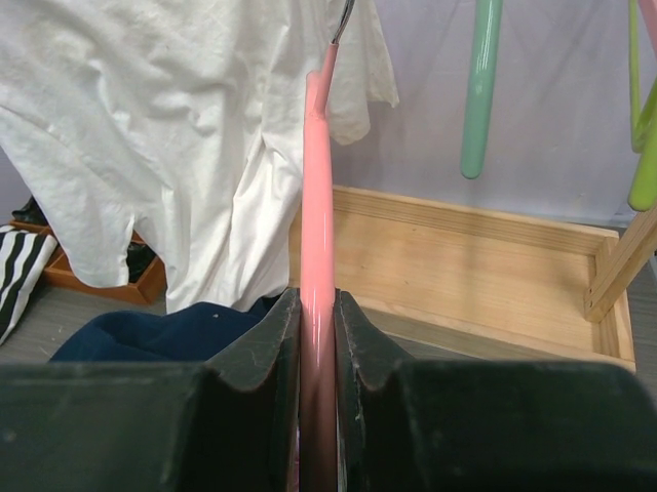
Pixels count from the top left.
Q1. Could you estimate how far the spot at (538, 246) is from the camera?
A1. 634mm.

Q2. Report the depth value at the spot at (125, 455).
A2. 30mm.

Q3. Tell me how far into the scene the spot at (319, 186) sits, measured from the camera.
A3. 148mm.

